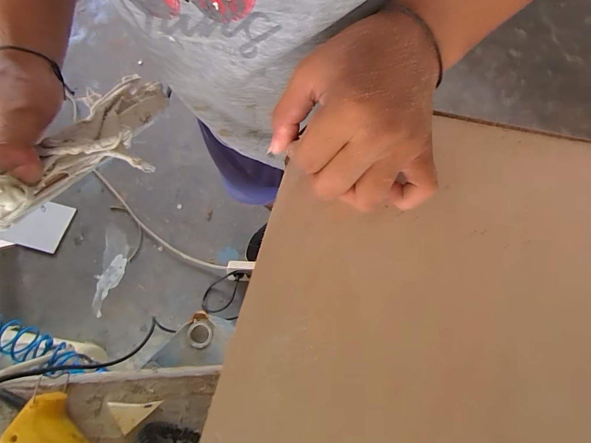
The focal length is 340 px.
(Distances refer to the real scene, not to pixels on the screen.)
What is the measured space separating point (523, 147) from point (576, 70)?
1805mm

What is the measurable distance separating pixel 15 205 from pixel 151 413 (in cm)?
23.4

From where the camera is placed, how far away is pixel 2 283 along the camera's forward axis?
3.838 ft

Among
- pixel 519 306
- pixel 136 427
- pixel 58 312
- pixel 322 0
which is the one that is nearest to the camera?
pixel 322 0

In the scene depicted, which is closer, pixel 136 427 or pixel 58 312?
pixel 136 427

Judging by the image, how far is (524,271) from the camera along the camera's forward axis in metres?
0.218

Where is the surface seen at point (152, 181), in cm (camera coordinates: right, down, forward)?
(-58.7, -16.3, 135.5)

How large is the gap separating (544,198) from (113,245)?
4.388 feet

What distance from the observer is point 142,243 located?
1.260m

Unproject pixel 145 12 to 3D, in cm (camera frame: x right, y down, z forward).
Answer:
(-10.5, -14.6, 22.6)

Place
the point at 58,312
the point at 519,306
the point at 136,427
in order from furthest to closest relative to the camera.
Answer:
the point at 58,312, the point at 136,427, the point at 519,306

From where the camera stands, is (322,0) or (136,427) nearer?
(322,0)

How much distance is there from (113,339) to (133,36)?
4.609 feet

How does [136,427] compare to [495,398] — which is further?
[136,427]

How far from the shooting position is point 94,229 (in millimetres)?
1278

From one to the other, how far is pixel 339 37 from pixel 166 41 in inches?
5.66

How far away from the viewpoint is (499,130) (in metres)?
0.246

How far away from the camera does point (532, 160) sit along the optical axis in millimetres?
241

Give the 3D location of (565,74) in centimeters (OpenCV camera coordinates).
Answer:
(118.6, -64.8, 151.7)

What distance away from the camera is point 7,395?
1.064ft

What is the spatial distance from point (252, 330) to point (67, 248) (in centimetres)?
135.4

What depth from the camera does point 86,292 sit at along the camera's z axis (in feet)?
3.948

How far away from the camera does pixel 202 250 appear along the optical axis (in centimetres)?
125.0
